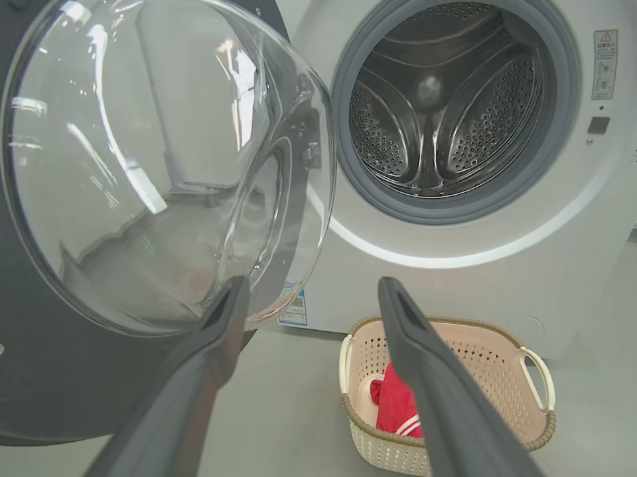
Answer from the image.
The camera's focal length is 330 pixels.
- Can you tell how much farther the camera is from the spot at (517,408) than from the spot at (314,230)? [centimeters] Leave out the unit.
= 13.0
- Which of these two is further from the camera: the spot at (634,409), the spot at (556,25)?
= spot at (634,409)
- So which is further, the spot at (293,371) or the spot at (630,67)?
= spot at (293,371)
